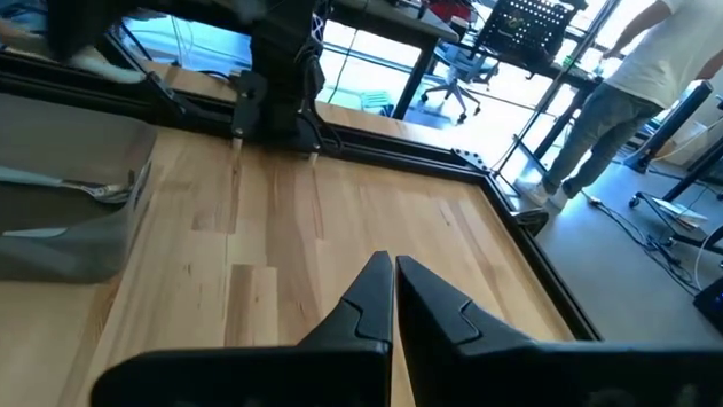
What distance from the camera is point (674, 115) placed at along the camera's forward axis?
4.078 metres

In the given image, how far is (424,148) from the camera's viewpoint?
26.36 inches

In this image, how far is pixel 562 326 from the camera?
0.464m

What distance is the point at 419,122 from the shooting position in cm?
317.2

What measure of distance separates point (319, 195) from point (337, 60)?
329.9 cm

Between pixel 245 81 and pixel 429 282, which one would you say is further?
pixel 245 81

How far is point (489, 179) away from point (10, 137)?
65.9cm

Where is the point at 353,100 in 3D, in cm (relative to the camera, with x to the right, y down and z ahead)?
(-6.2, -81.5, 295.2)

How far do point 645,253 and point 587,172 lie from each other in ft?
2.746

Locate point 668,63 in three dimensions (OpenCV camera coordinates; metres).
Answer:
(1.614, -0.735, 1.921)

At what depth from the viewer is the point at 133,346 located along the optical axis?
283mm

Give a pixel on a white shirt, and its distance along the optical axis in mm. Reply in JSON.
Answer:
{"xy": [665, 55], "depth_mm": 1914}

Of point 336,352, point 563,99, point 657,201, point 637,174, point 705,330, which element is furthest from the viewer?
point 637,174

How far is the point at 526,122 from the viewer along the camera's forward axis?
369.6 centimetres

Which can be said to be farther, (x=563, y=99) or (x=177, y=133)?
(x=563, y=99)

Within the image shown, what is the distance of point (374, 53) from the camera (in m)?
3.615

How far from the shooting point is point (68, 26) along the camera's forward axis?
232 mm

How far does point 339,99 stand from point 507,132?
1.827m
